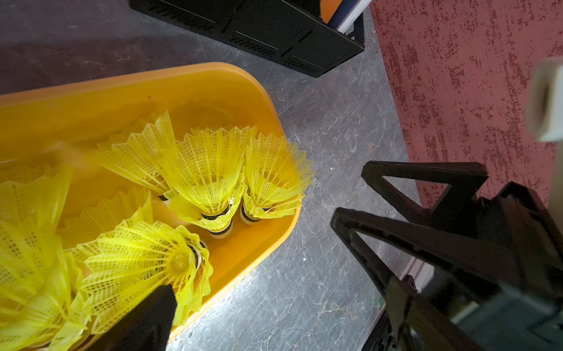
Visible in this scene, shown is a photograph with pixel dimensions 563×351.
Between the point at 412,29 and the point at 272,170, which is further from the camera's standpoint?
the point at 412,29

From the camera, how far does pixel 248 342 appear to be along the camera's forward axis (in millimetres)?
260

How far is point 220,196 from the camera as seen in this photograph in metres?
0.171

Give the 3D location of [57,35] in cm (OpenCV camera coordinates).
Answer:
(-18.1, -10.7, 17.6)

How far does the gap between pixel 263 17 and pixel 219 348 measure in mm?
328

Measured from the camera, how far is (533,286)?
8.9cm

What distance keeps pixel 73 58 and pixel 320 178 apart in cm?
30.4

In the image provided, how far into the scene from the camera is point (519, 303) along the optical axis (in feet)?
0.284

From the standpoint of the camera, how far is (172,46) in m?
0.228

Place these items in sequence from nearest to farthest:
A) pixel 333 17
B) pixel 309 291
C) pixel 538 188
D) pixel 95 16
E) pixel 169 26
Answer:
pixel 95 16, pixel 169 26, pixel 333 17, pixel 309 291, pixel 538 188

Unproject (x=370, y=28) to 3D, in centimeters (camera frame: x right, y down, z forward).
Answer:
(19.4, -30.0, 47.3)

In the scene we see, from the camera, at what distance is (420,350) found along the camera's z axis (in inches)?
3.20

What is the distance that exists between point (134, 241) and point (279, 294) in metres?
0.197

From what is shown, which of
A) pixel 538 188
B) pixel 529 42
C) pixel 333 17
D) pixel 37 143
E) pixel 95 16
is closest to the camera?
pixel 37 143

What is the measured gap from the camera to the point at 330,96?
377 mm

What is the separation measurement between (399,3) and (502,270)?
1.934ft

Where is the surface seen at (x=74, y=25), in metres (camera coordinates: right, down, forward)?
(-0.173, -0.118, 0.182)

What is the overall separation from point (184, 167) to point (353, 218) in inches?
5.05

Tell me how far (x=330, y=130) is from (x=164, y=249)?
293 millimetres

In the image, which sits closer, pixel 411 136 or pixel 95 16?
pixel 95 16

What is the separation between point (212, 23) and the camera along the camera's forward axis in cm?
23.0

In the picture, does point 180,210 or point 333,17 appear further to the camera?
point 333,17

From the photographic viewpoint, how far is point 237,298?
0.255 m
